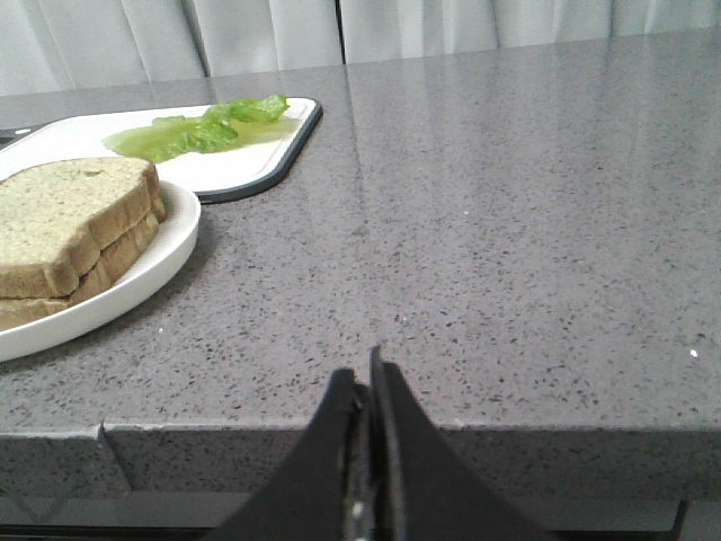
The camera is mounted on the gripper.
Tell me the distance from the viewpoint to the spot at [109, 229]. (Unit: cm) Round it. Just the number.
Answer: 29
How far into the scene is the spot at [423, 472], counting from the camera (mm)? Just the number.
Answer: 75
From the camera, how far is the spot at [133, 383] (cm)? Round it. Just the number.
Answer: 23
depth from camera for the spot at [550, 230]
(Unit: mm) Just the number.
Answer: 304
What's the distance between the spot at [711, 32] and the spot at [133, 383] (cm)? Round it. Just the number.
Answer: 75
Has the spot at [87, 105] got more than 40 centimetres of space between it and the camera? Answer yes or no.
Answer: Yes
